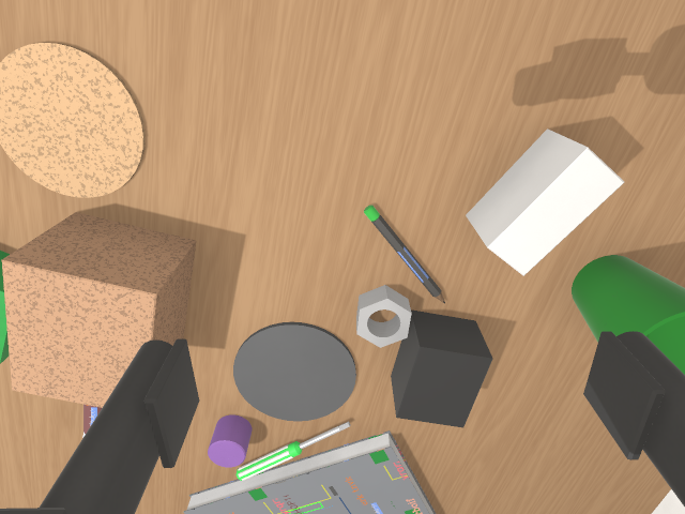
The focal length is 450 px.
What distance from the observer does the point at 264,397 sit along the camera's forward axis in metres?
0.391

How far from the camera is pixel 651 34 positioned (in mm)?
269

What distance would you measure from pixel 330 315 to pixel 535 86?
21.5 centimetres

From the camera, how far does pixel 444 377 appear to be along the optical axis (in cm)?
32.3

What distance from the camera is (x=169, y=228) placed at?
1.070 feet

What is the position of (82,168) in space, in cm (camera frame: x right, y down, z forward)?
(-17.5, -5.9, 30.3)

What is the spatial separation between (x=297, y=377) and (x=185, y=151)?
201mm

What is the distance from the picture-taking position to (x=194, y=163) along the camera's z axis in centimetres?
30.5

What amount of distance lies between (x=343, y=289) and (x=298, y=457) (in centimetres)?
18.9

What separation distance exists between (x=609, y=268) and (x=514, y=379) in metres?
0.125

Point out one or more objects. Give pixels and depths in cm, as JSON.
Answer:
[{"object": "cup", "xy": [633, 303], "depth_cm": 27.5}, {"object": "pencil", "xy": [404, 252], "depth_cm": 32.5}, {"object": "coaster", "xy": [69, 120], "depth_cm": 28.9}, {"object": "nut", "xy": [386, 328], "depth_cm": 35.2}, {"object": "box", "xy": [542, 199], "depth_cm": 25.6}]

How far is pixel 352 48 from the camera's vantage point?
0.273 m

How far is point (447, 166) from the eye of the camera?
305 millimetres

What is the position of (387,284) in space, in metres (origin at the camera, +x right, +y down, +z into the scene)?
(0.035, 0.021, 0.345)

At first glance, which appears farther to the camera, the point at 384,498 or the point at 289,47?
the point at 384,498

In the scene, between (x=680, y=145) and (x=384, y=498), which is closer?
(x=680, y=145)

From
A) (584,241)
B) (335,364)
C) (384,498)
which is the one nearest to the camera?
(584,241)

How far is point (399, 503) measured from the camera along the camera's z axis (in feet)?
1.405
